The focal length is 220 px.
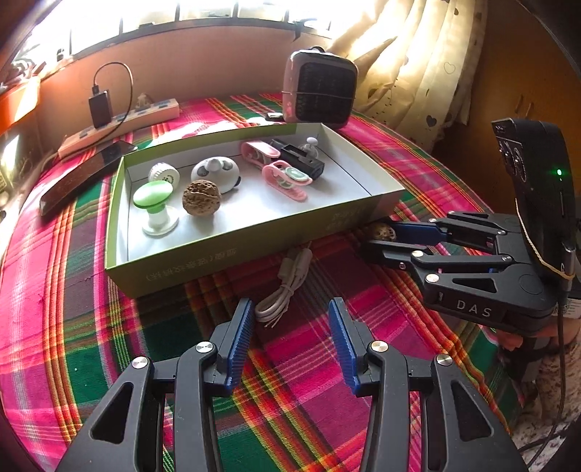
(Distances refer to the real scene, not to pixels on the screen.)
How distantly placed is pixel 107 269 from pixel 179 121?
1.087 ft

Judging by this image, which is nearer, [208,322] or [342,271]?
[208,322]

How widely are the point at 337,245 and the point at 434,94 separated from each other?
883 mm

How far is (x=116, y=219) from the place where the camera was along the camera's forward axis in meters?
0.128

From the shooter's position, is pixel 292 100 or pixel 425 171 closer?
pixel 292 100

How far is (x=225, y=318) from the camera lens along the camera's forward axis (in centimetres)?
12.7

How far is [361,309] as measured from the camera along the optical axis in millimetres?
144

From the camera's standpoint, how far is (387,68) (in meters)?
0.477

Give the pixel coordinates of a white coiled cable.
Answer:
[287,287]

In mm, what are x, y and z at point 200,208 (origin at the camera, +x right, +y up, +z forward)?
(-68, 28, 156)

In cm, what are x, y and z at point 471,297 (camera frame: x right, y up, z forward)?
(8.8, -2.5, 8.1)

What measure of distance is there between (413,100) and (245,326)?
0.842m

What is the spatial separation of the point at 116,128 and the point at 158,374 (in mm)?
410

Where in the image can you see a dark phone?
[84,178]

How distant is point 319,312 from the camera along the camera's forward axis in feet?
0.457

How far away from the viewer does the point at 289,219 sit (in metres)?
0.138

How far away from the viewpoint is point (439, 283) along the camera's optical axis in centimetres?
9.6

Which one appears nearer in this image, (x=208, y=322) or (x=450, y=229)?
(x=208, y=322)

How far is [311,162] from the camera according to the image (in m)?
0.214
